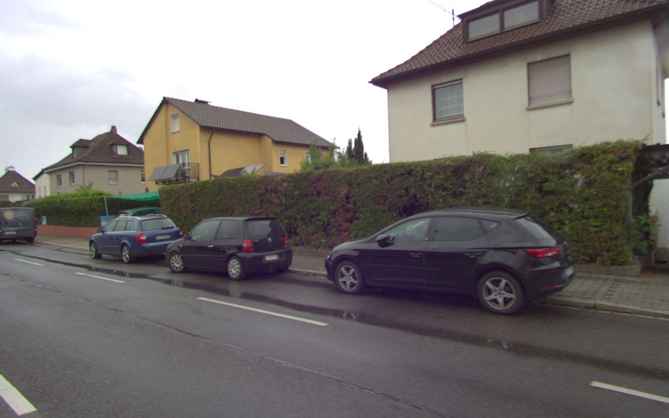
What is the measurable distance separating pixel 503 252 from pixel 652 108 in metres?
9.97

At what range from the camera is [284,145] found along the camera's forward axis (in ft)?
107

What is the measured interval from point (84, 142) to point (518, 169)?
47.0 m

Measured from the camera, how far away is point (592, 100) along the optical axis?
13.3m

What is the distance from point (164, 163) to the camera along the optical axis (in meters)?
31.1

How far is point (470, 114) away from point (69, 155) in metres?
46.3

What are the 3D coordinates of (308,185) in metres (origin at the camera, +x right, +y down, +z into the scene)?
(-0.80, -0.68, 12.74)

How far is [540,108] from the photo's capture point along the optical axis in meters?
14.2

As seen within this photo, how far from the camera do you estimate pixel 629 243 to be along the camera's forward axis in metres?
7.94

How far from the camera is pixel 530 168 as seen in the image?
883cm

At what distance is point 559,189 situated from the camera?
8864 mm

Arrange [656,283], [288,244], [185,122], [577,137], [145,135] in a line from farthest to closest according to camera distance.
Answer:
[145,135] > [185,122] > [577,137] > [288,244] > [656,283]

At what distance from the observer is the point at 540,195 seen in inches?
345

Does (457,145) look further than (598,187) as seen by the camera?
Yes

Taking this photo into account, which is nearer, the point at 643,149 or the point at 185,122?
the point at 643,149

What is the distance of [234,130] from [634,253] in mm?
25815

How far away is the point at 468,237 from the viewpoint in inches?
248

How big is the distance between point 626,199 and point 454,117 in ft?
29.4

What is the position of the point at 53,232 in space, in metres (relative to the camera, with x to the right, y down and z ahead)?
(-18.94, 1.53, 27.83)

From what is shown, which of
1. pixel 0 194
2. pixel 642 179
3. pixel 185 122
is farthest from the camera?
pixel 0 194

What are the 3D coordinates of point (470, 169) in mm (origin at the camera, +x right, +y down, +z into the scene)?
(3120, -883, 9881)

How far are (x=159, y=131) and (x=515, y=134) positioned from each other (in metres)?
25.9

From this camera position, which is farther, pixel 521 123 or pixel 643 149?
pixel 521 123
